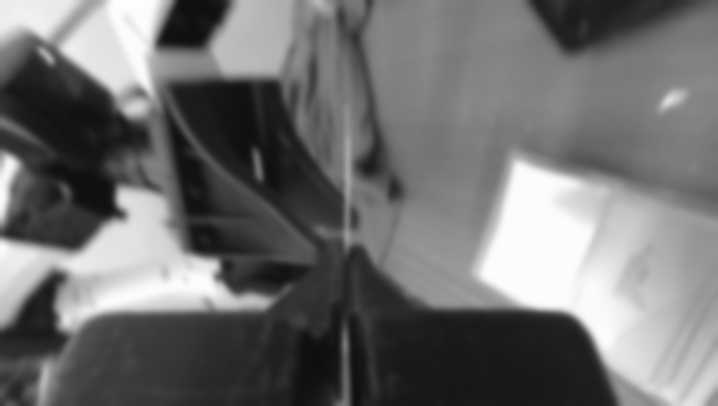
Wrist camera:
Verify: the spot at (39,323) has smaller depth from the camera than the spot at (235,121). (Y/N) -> N.
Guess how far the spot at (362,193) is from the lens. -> 0.424 metres.
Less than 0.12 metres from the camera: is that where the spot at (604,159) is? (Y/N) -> N.
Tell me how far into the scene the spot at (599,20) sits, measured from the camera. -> 0.188 metres.
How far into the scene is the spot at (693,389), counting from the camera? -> 0.170 metres.
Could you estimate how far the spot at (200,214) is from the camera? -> 0.205 metres.
